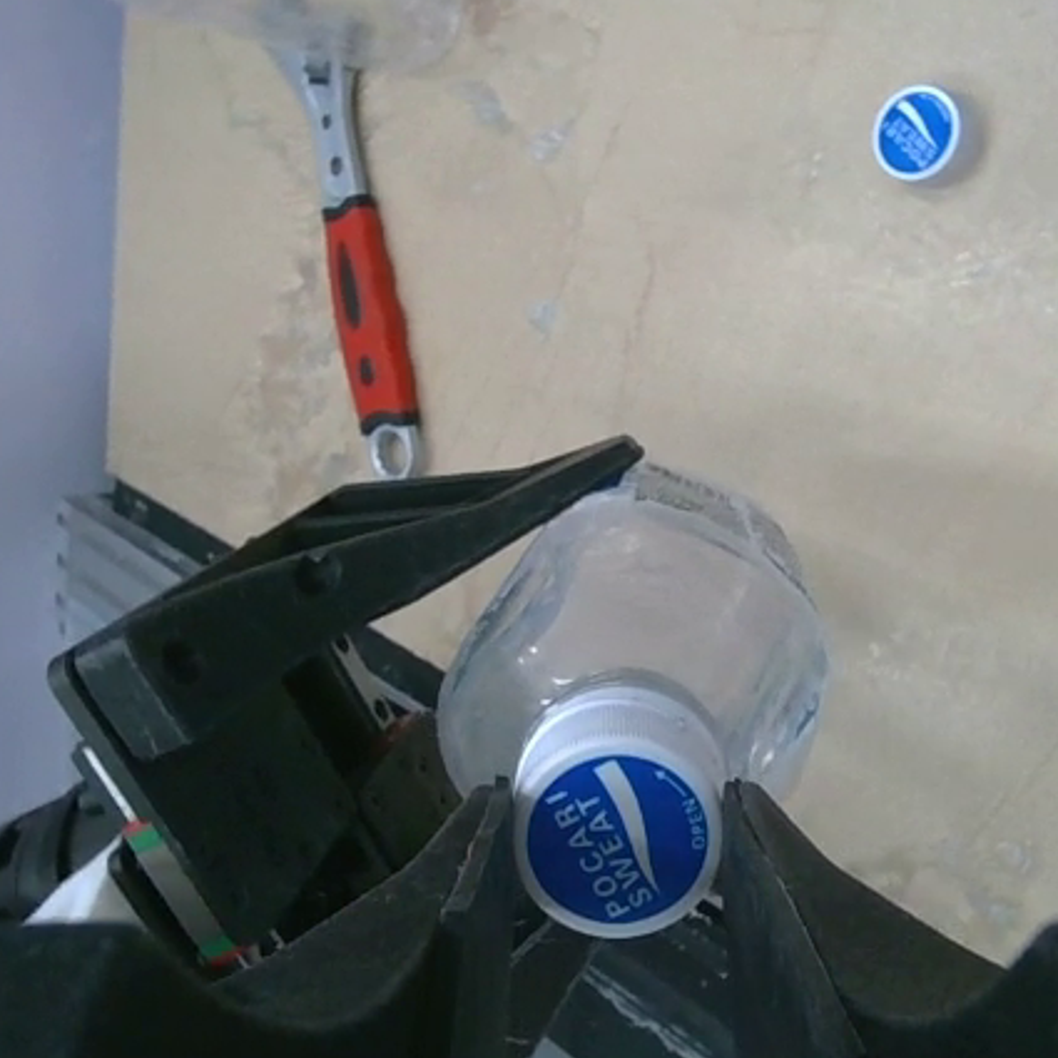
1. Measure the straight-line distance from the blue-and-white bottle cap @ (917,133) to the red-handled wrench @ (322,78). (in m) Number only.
0.301
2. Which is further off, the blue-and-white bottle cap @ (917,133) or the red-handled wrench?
red-handled wrench
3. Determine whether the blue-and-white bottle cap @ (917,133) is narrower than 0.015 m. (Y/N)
N.
